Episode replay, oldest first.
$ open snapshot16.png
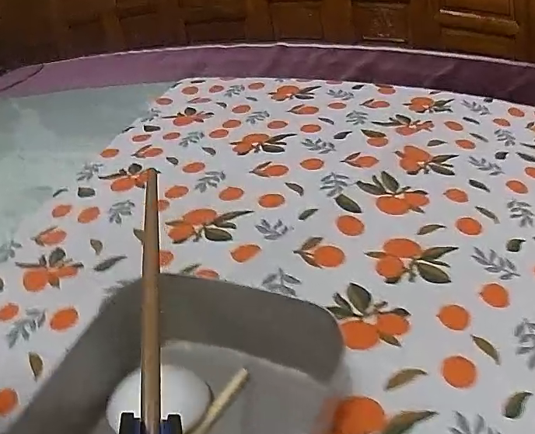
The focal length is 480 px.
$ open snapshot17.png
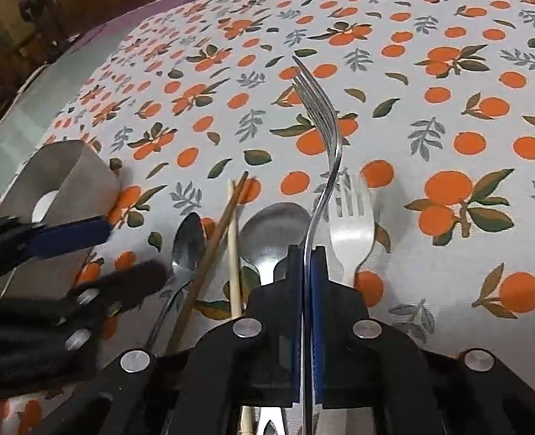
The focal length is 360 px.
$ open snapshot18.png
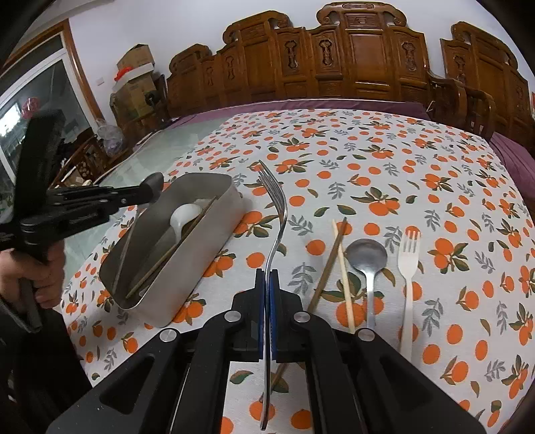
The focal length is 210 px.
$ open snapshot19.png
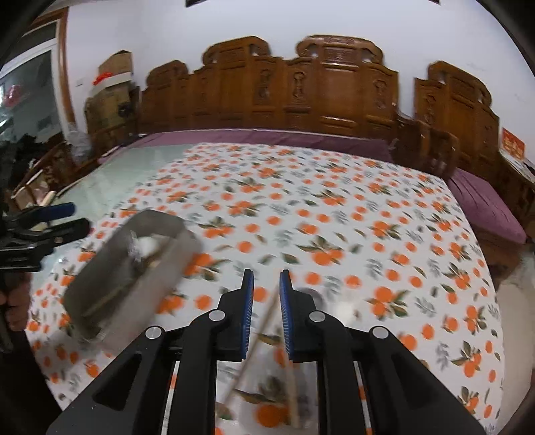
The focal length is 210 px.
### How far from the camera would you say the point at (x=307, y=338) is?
7.1 cm

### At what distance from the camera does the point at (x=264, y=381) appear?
15.8 cm

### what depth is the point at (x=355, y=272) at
25.0 cm

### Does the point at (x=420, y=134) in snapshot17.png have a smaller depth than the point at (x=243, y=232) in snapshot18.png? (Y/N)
Y

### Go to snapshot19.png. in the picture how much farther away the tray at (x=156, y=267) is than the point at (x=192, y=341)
14.9 cm

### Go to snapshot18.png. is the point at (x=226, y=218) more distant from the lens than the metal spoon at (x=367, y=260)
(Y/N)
Y

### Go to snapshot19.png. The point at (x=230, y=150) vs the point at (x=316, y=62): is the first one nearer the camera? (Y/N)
Y

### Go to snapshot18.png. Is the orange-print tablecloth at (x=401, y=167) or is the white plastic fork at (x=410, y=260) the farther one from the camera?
The orange-print tablecloth

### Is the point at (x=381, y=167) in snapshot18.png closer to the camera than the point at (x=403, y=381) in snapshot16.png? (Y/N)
N

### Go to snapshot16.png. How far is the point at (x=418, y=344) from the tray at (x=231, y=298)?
11.3 cm

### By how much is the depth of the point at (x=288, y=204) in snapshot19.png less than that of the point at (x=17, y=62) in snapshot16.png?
121.2 cm

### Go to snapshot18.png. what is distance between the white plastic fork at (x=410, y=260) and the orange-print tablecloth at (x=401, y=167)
18.1 cm

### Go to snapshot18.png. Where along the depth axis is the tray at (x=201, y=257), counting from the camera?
22.1 cm

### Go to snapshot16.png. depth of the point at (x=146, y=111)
59.1 cm

